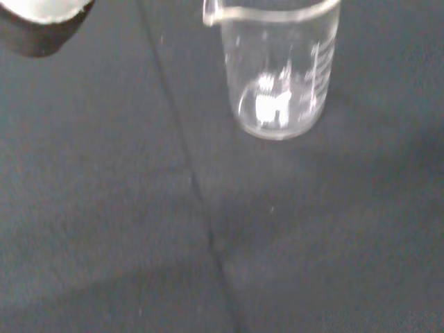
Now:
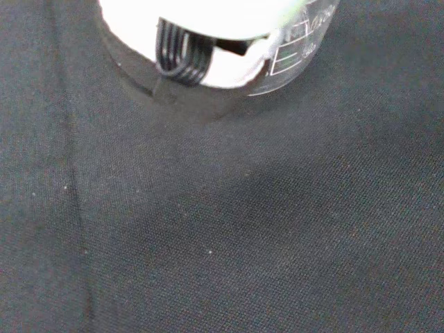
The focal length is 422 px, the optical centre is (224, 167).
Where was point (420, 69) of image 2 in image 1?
[387, 110]
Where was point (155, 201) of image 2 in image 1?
[238, 188]
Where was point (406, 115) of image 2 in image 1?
[378, 137]
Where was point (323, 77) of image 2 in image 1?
[329, 117]
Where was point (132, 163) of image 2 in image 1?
[223, 169]
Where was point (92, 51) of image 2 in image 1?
[193, 108]
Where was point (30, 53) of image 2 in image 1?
[158, 110]
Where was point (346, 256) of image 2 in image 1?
[344, 213]
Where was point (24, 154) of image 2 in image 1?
[164, 166]
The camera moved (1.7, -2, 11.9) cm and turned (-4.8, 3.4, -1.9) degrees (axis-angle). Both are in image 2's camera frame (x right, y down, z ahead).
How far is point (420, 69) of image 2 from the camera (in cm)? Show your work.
Same point in image 1: (387, 110)
Lens distortion: small
Without the rotation = (387, 110) rotated by (4.8, -3.4, 1.9) degrees = (363, 80)
Disparity in x = 363 - 420 = -57 px
Pixels from centre = 363 - 224 = 139 px
Depth = (focal length · move right - pixels from centre · move ahead) / disparity = (422 · 1.7 - 139 · 11.9) / (-57) = (717.4 - 1654.1) / (-57) = -936.7 / (-57) = 16.4 cm
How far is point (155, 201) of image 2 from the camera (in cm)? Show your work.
Same point in image 1: (238, 188)
Lens distortion: small
Without the rotation = (238, 188) rotated by (4.8, -3.4, 1.9) degrees = (213, 153)
Disparity in x = 213 - 155 = 58 px
Pixels from centre = 213 - 224 = -11 px
Depth = (focal length · move right - pixels from centre · move ahead) / disparity = (422 · 1.7 - (-11) · 11.9) / 58 = (717.4 - (-130.9)) / 58 = 848.3 / 58 = 14.6 cm
